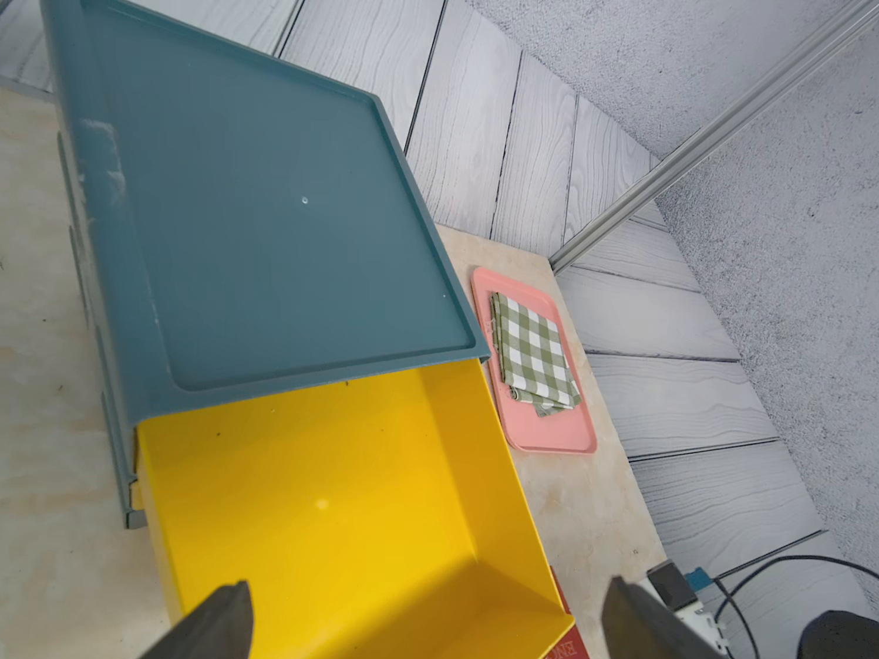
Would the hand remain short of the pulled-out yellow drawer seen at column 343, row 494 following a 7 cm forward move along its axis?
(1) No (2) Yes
2
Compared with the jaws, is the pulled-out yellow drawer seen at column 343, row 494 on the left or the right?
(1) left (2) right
1
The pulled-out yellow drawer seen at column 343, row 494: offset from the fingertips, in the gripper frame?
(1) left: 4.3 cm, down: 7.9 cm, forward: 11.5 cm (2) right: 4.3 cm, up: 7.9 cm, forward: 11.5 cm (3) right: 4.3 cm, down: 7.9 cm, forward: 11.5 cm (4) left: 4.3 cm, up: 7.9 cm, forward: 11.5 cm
1
